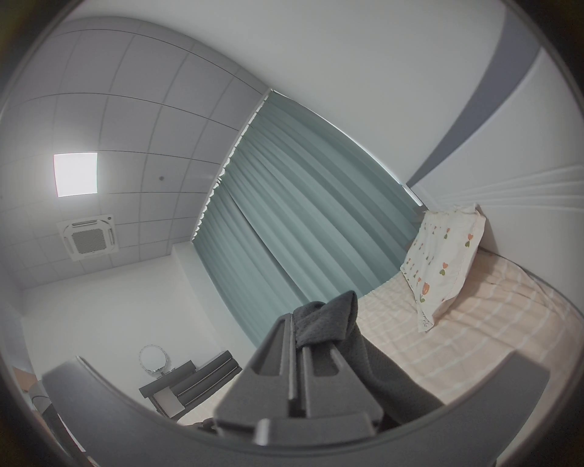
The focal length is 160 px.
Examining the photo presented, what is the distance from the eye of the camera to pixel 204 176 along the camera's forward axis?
224.9 cm

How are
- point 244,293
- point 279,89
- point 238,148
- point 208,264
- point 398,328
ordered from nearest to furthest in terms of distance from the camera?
point 398,328 < point 279,89 < point 238,148 < point 244,293 < point 208,264

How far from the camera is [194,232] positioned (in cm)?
313.1

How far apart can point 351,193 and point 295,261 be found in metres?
0.993

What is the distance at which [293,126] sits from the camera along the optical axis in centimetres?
163.5

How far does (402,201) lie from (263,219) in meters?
1.594

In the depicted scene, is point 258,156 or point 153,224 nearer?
point 258,156

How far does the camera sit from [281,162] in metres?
1.786

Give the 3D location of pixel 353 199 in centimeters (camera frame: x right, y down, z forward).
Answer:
(60.2, -33.1, 143.7)

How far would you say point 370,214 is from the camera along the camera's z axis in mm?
1381

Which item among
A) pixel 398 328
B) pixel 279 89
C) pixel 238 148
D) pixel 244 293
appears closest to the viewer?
pixel 398 328

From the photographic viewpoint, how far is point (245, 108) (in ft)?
5.752

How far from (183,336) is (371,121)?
3.716 metres

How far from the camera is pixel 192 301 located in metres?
2.674

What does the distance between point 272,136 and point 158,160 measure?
59.54 inches

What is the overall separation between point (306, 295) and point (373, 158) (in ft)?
5.412

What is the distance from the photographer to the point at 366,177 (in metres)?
1.353

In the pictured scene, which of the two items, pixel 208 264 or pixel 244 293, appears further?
pixel 208 264

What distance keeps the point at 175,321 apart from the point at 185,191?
2345 mm

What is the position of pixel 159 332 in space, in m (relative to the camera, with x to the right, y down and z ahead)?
(-2.345, 1.745, 1.989)

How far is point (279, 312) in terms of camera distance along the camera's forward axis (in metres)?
2.074

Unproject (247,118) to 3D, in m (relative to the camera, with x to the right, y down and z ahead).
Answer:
(-0.629, -1.647, 1.906)

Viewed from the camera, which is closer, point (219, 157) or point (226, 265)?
point (219, 157)
